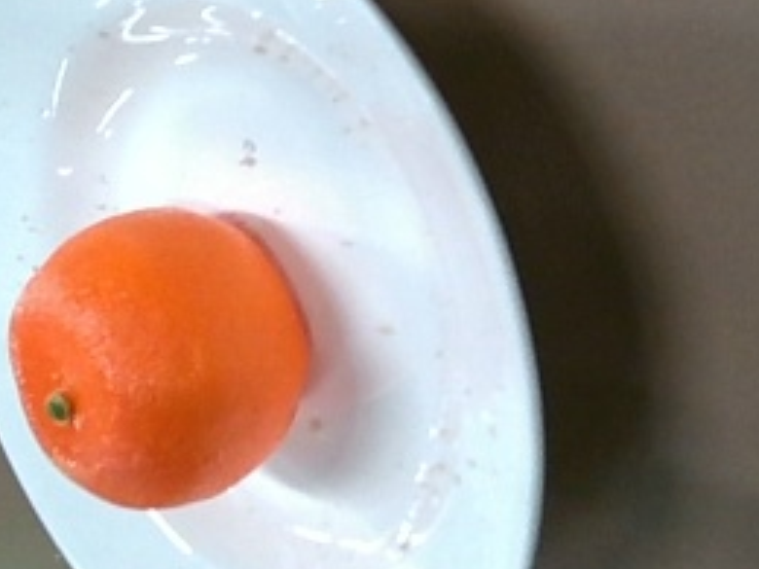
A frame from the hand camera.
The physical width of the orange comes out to 6.9 cm.
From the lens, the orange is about 25.2 cm away.
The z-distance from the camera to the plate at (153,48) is 29.0 cm.
